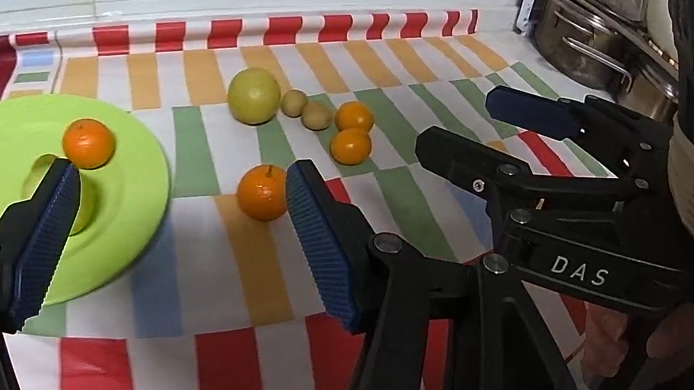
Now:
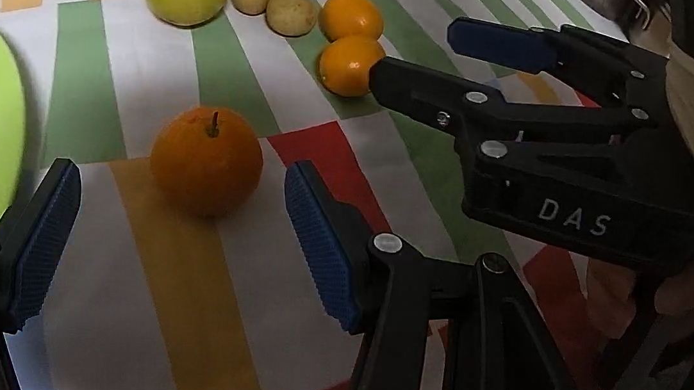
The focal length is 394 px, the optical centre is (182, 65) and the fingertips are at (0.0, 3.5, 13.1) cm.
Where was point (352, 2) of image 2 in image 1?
[356, 107]
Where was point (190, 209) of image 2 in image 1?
[255, 216]
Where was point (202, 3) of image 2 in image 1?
[263, 111]
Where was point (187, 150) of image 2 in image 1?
[255, 185]
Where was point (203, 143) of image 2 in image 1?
[263, 181]
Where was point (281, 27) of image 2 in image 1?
[310, 124]
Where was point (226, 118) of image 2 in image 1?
[276, 169]
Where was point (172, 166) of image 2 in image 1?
[247, 196]
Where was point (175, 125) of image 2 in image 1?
[249, 174]
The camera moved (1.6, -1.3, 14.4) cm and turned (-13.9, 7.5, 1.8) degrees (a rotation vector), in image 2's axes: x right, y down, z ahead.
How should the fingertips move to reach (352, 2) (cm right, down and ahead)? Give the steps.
In image 1: (356, 107)
Lens distortion: too large to triangulate
Depth by eye ≈ 20.3 cm
Right of the camera ≈ 9.4 cm
Down from the camera ≈ -3.5 cm
From the fingertips = (right, down, depth) − fingertips = (9.4, -3.5, 20.3) − (0.0, 3.5, 13.1) = (9.4, -7.0, 7.2) cm
Between the fingers? no
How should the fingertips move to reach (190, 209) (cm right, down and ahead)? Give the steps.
In image 1: (255, 216)
Lens distortion: too large to triangulate
Depth by eye ≈ 13.3 cm
Right of the camera ≈ 0.3 cm
Down from the camera ≈ 5.1 cm
From the fingertips = (right, down, depth) − fingertips = (0.3, 5.1, 13.3) − (0.0, 3.5, 13.1) = (0.3, 1.6, 0.2) cm
Between the fingers? maybe
